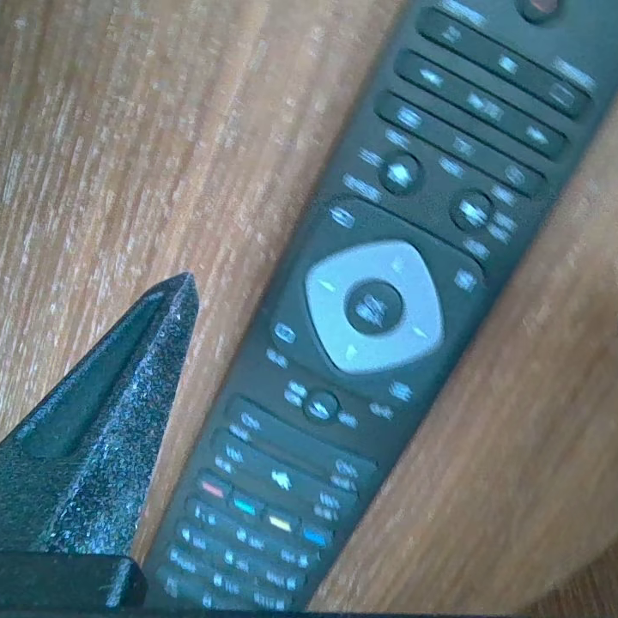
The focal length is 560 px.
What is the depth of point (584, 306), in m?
0.145
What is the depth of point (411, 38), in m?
0.113
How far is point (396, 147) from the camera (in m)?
0.120
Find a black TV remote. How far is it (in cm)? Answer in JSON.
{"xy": [501, 71], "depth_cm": 11.2}
